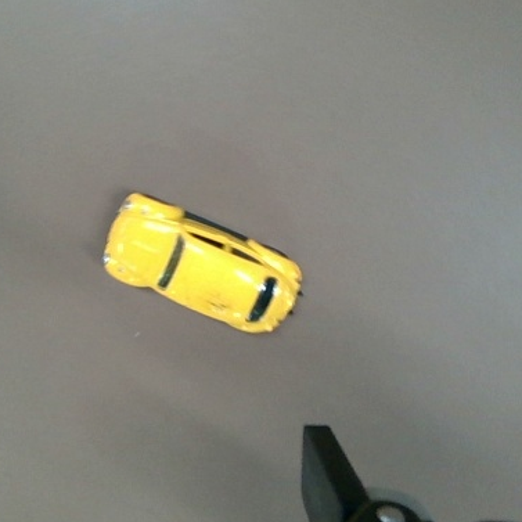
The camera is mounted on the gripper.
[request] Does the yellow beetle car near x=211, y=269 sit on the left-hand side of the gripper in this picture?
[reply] no
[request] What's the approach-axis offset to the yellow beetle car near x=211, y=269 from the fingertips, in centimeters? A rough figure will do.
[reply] 10
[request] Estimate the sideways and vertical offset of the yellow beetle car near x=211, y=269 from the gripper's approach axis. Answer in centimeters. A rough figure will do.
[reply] right by 2 / up by 3
